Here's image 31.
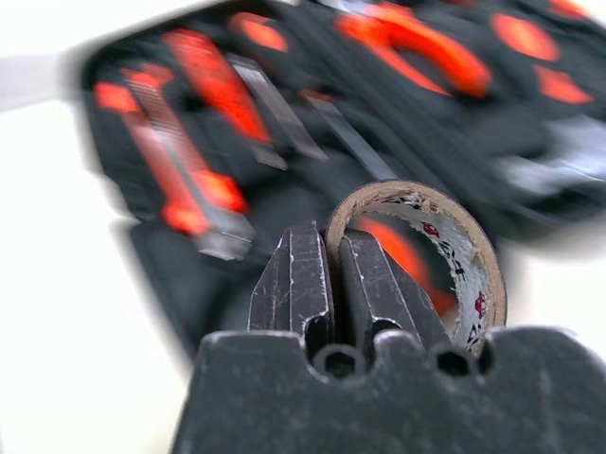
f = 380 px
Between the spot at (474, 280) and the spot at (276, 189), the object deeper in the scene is the spot at (276, 189).
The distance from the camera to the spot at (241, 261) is 161mm.
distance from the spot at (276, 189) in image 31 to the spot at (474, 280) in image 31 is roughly 104mm
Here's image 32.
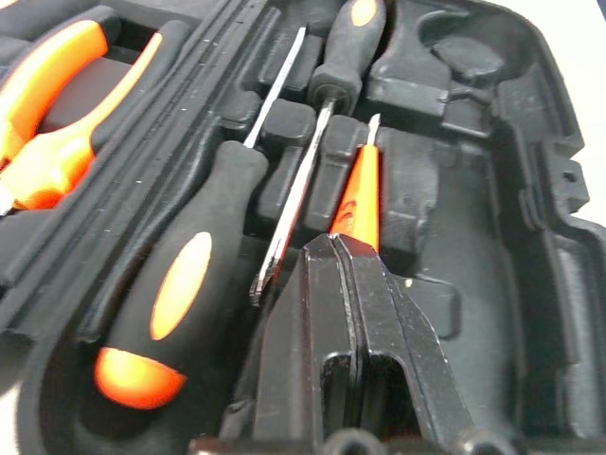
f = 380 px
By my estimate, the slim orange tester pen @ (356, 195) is 119mm from the camera.
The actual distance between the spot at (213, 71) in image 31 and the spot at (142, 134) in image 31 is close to 61mm.
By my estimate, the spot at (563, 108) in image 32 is 151mm from the camera.
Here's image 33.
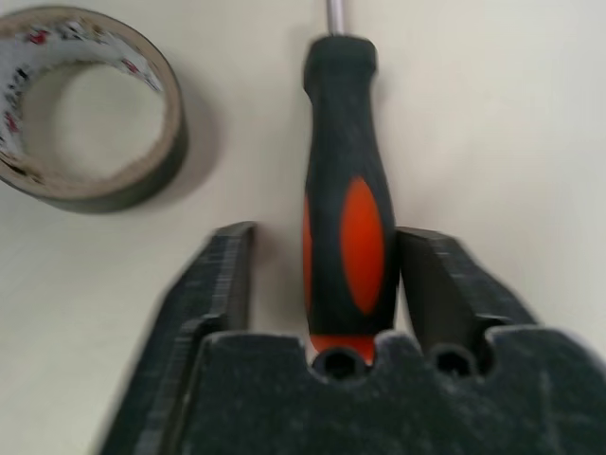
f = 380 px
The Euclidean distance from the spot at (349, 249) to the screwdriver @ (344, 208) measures 11mm.
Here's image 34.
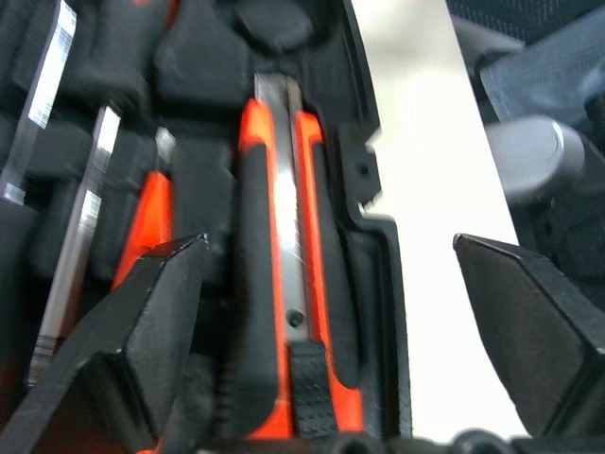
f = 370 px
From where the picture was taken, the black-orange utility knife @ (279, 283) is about 109mm away.
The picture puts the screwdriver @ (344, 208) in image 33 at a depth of 95mm.
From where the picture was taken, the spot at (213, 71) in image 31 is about 222mm away.
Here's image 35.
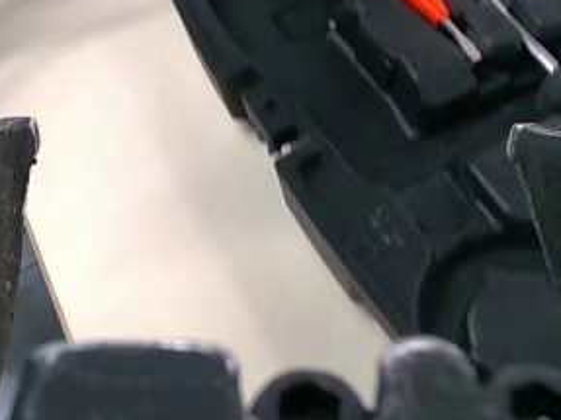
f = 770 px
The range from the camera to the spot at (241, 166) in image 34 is 124mm.
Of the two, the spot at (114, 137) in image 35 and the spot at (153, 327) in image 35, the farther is the spot at (114, 137) in image 35.
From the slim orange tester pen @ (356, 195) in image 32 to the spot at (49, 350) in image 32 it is 91mm.
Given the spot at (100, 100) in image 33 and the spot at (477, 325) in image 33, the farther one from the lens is the spot at (100, 100) in image 33.
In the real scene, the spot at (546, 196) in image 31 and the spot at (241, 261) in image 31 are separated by 141mm, point to point.
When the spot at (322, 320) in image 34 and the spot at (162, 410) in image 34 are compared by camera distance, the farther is the spot at (322, 320) in image 34.
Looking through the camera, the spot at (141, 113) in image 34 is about 133mm away.
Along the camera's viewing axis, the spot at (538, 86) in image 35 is 254mm out.
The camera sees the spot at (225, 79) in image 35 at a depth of 242mm.
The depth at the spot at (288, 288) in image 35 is 233mm.
